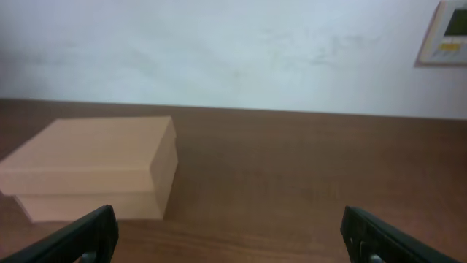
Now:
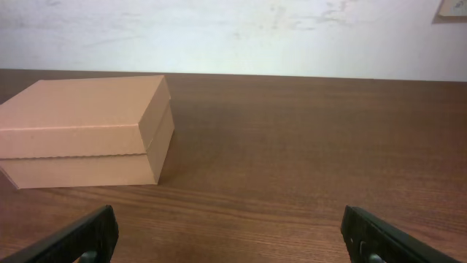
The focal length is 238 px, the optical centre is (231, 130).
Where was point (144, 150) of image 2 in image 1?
[153, 189]
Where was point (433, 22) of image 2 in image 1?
[415, 66]
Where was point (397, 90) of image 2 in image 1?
[385, 126]
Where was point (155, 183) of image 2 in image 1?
[161, 217]
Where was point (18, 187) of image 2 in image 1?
[33, 220]
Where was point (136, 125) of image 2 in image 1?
[147, 168]
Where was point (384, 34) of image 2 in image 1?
[371, 76]
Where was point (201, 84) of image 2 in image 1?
[203, 118]
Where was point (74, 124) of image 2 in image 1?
[92, 166]
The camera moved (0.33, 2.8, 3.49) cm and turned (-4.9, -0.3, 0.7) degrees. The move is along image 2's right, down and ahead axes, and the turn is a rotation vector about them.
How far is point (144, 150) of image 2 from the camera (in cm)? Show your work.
In image 1: (153, 189)
Lens distortion: small
Without the rotation = (153, 189) rotated by (4.9, 0.3, -0.7) degrees = (156, 169)
Parallax in y = 169 − 150 = 19 px
Pixels from centre = 169 − 130 = 39 px
Depth = (focal length × move down − pixels from centre × move ahead) / parallax = (238 × 2.8 − 39 × 3.49) / 19 = (666.4 − 136.11) / 19 = 530.29 / 19 = 27.9 cm
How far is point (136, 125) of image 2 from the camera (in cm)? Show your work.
In image 1: (147, 168)
Lens distortion: small
Without the rotation = (147, 168) rotated by (4.9, 0.3, -0.7) degrees = (150, 148)
Parallax in y = 148 − 125 = 23 px
Pixels from centre = 148 − 130 = 18 px
Depth = (focal length × move down − pixels from centre × move ahead) / parallax = (238 × 2.8 − 18 × 3.49) / 23 = (666.4 − 62.82) / 23 = 603.58 / 23 = 26.2 cm
